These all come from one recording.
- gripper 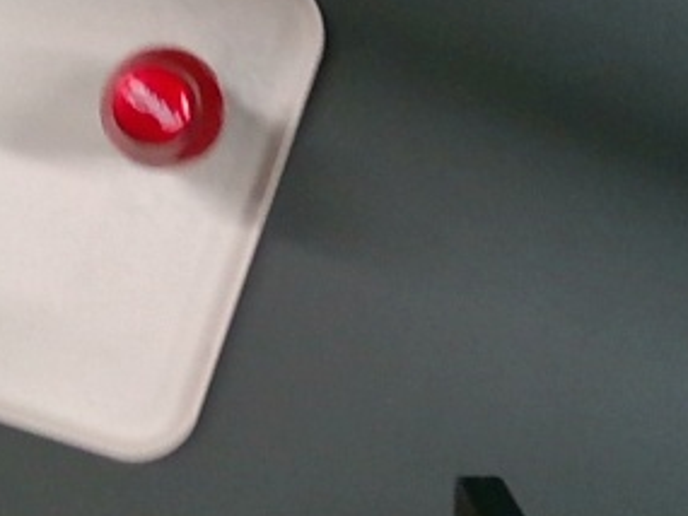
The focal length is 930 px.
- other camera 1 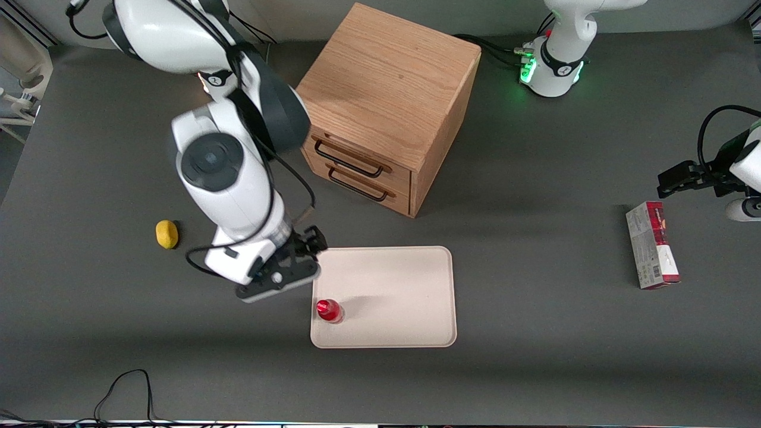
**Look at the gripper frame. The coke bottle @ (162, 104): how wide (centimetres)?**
5 cm

